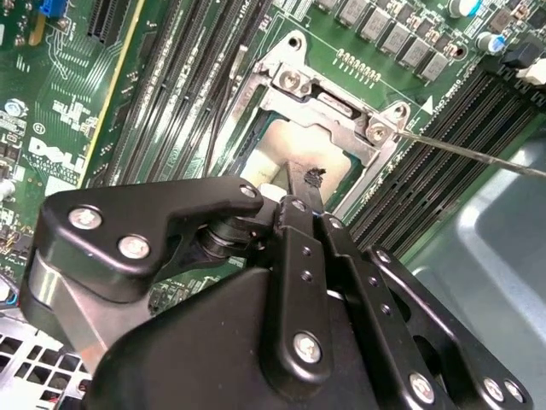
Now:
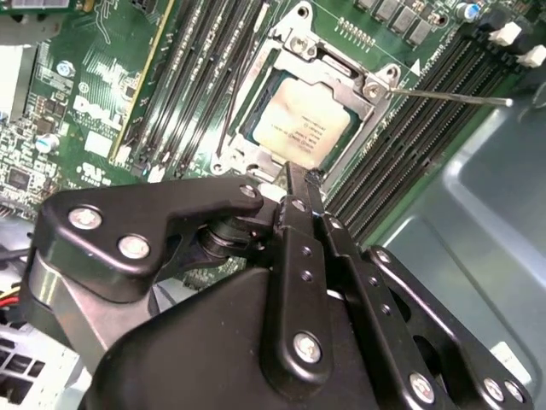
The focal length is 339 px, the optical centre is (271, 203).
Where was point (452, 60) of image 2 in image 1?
[471, 97]
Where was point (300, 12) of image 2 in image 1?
[292, 43]
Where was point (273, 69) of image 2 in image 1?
[259, 109]
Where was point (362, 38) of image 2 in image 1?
[365, 73]
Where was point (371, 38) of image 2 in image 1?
[376, 73]
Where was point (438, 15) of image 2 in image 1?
[456, 46]
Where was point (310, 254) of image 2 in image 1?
on the gripper
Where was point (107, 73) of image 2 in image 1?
[65, 113]
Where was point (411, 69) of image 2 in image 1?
[423, 107]
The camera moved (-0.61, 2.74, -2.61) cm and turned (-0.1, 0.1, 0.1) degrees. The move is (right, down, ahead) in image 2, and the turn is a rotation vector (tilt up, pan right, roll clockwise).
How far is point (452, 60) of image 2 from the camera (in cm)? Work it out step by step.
In image 1: (471, 97)
Lens distortion: small
Corrected for the turn = (471, 97) rotated by (0.1, -0.1, -0.1) degrees = (470, 96)
Shift in y = 96 − 60 = 36 px
Pixels from centre = 96 − 203 = -107 px
Depth = (focal length × move down − pixels from centre × move ahead) ÷ shift = (339 × 2.74 − (-107) × (-2.61)) ÷ 36 = (928.86 − 279.27) ÷ 36 = 649.59 ÷ 36 = 18.0 cm
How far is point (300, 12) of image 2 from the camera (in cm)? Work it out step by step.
In image 1: (292, 43)
Lens distortion: small
Corrected for the turn = (292, 43) rotated by (0.1, -0.1, -0.1) degrees = (291, 42)
Shift in y = 42 − 12 = 30 px
Pixels from centre = 42 − 203 = -161 px
Depth = (focal length × move down − pixels from centre × move ahead) ÷ shift = (339 × 2.74 − (-161) × (-2.61)) ÷ 30 = (928.86 − 420.21) ÷ 30 = 508.65 ÷ 30 = 17.0 cm
